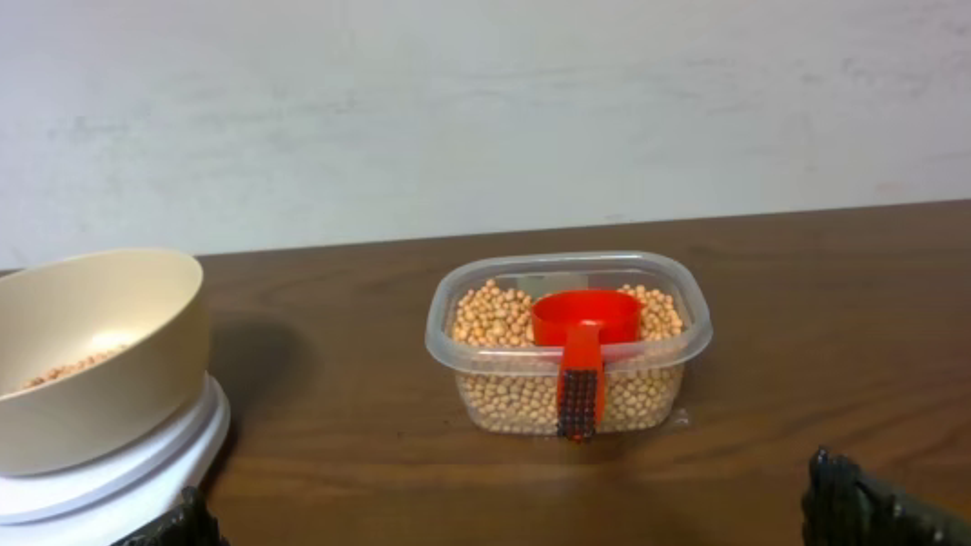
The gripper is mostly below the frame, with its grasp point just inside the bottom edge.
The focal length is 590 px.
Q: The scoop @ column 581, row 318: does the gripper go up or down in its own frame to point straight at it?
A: Down
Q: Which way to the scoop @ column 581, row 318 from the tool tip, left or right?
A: Right
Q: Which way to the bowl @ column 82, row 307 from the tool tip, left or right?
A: Left
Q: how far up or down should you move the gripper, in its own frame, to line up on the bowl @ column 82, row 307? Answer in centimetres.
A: 8.3 centimetres down
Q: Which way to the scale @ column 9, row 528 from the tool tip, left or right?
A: Left
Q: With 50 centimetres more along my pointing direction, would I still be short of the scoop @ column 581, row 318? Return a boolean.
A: False
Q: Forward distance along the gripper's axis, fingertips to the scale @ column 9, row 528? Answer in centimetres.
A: 15.2 centimetres
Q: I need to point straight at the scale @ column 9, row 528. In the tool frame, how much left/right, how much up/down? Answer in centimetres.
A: 24.6 centimetres left and 14.7 centimetres down
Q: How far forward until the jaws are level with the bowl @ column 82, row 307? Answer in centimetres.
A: 29.0 centimetres
